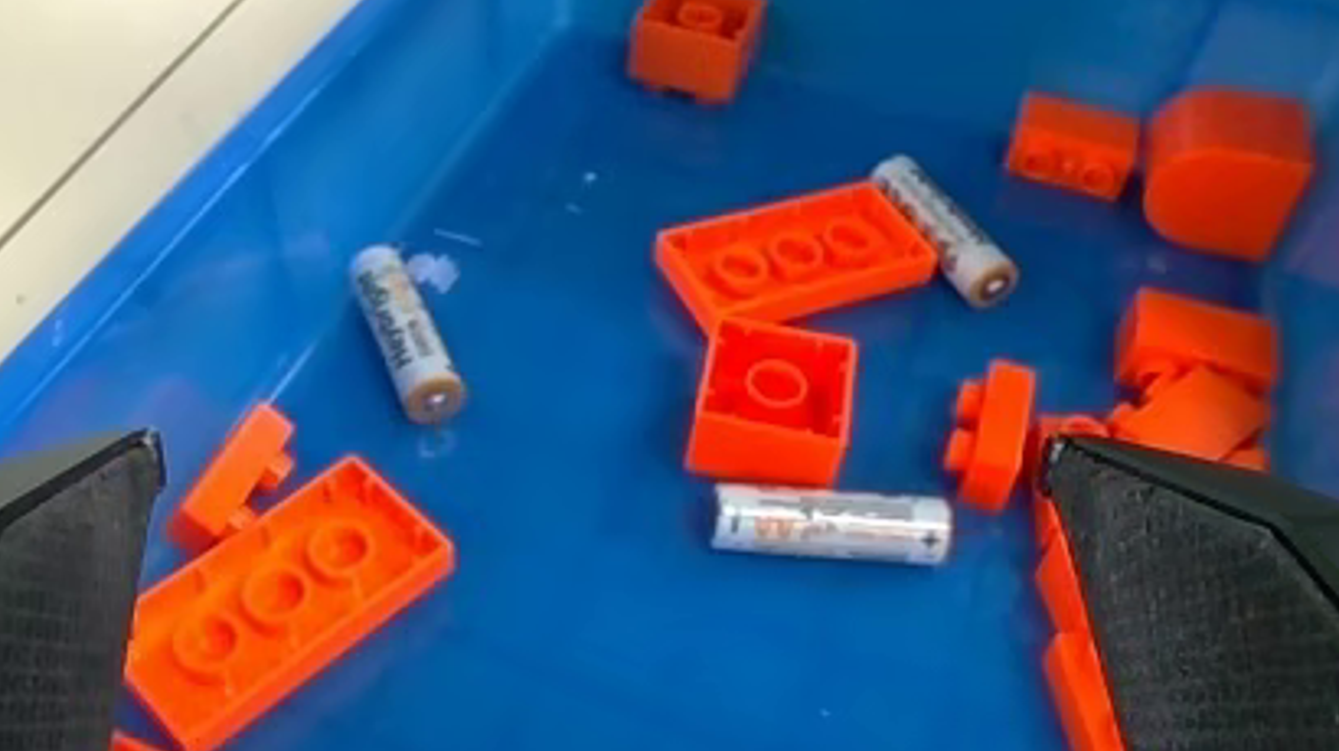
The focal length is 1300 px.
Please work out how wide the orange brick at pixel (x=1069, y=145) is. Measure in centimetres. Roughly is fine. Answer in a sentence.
Edge to edge, the orange brick at pixel (x=1069, y=145) spans 3 cm.

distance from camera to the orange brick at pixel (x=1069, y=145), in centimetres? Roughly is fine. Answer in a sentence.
From the lens, the orange brick at pixel (x=1069, y=145) is about 33 cm away.

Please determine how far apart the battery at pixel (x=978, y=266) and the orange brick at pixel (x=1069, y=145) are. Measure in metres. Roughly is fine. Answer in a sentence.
Going straight from the battery at pixel (x=978, y=266) to the orange brick at pixel (x=1069, y=145) covers 0.06 m.

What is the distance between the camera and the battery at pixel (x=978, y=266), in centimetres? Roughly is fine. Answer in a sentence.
Seen from the camera, the battery at pixel (x=978, y=266) lies at a depth of 30 cm.

